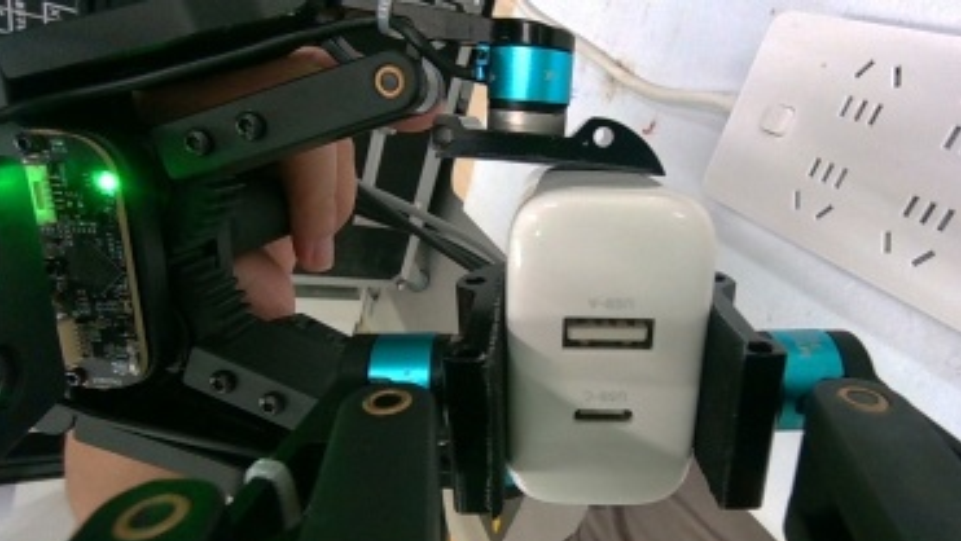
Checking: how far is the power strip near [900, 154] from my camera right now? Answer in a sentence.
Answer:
From the viewpoint of this photo, the power strip near [900, 154] is 204 millimetres away.
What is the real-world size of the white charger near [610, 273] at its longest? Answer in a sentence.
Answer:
The length of the white charger near [610, 273] is about 57 millimetres.
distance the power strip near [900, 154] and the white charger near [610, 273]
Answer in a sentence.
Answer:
The straight-line distance between the power strip near [900, 154] and the white charger near [610, 273] is 175 millimetres.
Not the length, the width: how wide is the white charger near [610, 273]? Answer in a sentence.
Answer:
The white charger near [610, 273] is roughly 33 millimetres across.
